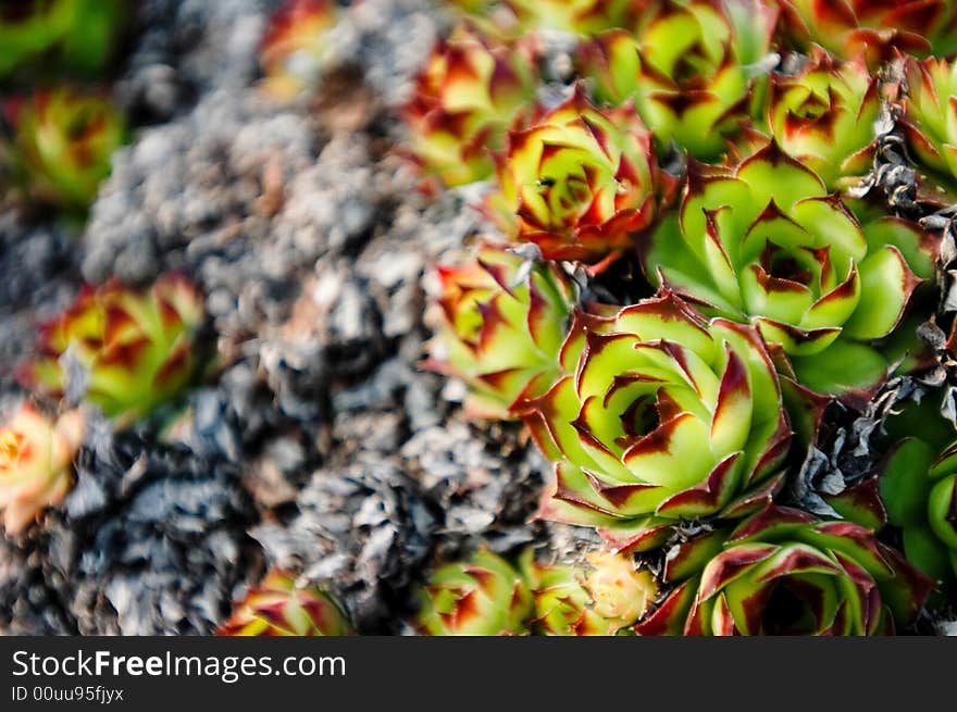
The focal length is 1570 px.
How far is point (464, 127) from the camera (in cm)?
37.3
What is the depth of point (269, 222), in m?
0.395
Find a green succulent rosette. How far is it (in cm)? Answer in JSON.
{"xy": [786, 582], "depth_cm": 29.8}
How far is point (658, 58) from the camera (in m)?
0.362
